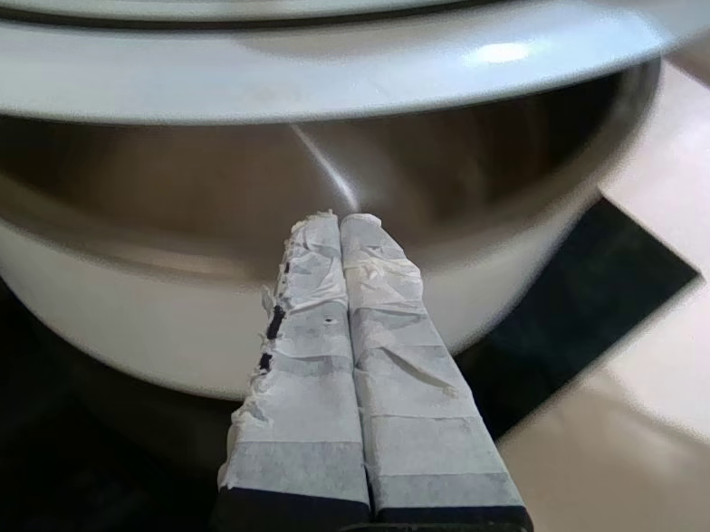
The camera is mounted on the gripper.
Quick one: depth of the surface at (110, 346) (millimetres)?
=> Approximately 223 millimetres
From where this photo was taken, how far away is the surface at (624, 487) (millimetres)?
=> Approximately 258 millimetres
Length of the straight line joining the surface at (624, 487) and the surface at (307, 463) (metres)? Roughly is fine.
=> Approximately 0.23 metres
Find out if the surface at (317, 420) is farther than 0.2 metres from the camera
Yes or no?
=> No
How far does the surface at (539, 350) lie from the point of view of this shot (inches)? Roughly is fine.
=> Approximately 11 inches
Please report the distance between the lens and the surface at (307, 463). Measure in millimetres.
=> Approximately 76 millimetres
